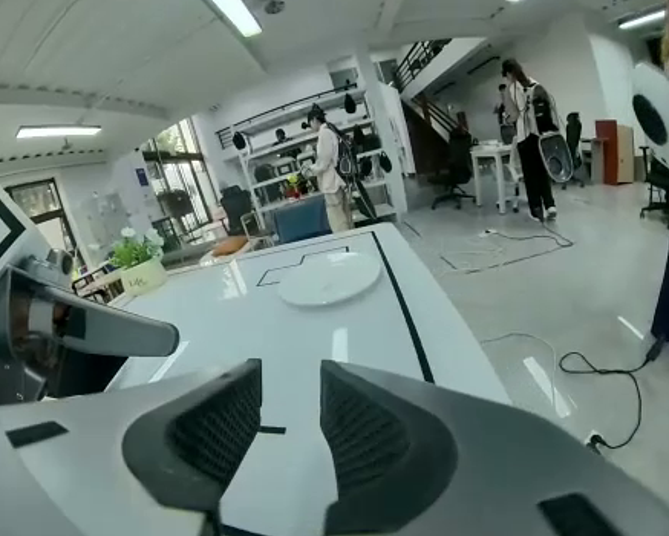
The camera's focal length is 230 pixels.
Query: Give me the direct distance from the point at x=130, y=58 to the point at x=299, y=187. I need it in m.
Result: 2.51 m
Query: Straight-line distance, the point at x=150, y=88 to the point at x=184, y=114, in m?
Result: 0.90 m
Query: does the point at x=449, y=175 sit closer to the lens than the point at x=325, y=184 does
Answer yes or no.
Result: No
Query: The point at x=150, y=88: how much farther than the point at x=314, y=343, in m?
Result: 1.76 m
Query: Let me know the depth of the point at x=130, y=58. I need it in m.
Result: 1.29 m
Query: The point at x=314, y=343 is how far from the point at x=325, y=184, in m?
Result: 2.11 m
